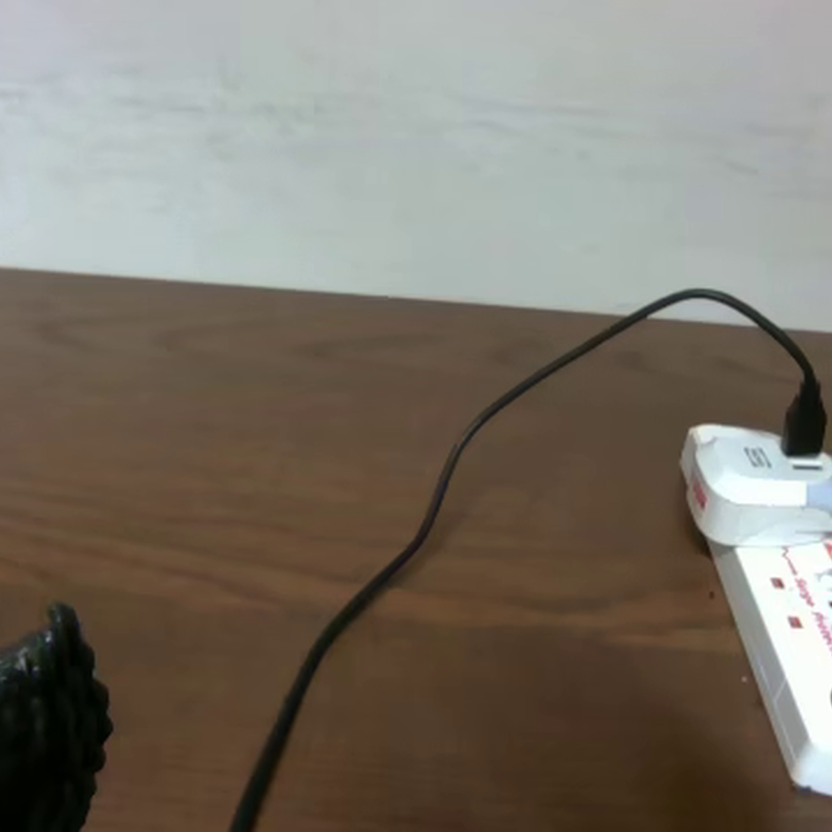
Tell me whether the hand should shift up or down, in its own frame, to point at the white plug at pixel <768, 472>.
Down.

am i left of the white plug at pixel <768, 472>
Yep.

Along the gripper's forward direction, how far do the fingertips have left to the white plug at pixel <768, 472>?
8.6in.

